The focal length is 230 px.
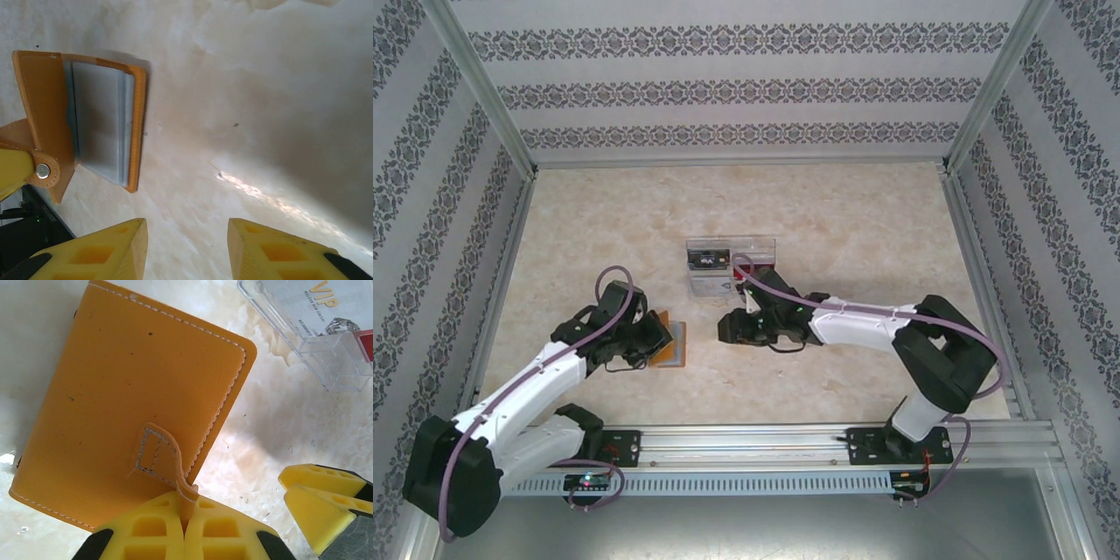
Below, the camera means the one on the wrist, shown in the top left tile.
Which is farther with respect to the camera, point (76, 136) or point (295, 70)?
point (76, 136)

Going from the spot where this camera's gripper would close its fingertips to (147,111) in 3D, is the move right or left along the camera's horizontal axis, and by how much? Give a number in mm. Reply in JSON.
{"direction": "left", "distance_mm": 30}

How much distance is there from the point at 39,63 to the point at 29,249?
0.274 metres

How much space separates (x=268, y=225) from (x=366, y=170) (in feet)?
0.178

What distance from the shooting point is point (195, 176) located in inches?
5.95

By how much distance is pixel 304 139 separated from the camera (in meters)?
0.106

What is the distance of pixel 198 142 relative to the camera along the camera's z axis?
0.480 ft

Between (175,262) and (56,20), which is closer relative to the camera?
(175,262)

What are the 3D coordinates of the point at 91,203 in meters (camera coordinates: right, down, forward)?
(-0.106, 0.068, 0.253)

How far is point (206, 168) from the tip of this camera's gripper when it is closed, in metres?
0.057

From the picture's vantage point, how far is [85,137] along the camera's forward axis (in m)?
0.196

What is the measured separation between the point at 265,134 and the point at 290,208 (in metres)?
0.039

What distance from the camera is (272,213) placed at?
0.398ft

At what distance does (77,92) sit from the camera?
182 mm

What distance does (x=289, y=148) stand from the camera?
4.37 inches

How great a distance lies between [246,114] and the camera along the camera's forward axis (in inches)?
4.84

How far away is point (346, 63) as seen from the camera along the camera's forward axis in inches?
3.64

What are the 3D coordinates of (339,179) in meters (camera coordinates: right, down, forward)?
(0.067, 0.016, 0.099)

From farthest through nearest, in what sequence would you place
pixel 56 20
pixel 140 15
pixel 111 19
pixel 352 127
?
pixel 56 20 > pixel 111 19 > pixel 140 15 > pixel 352 127

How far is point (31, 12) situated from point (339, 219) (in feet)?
1.241

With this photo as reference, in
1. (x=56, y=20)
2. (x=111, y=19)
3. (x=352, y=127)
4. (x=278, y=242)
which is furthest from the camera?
(x=56, y=20)

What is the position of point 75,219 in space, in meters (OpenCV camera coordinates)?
(-0.140, 0.097, 0.287)

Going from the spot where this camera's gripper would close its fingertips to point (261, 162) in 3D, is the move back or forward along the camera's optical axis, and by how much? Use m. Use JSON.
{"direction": "forward", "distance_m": 0.028}

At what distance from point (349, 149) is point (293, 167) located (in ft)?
0.080

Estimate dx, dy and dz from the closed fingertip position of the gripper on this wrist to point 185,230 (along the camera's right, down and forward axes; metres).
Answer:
(-0.001, 0.028, 0.071)

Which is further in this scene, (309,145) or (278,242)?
(309,145)

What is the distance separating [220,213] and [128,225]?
0.075 metres
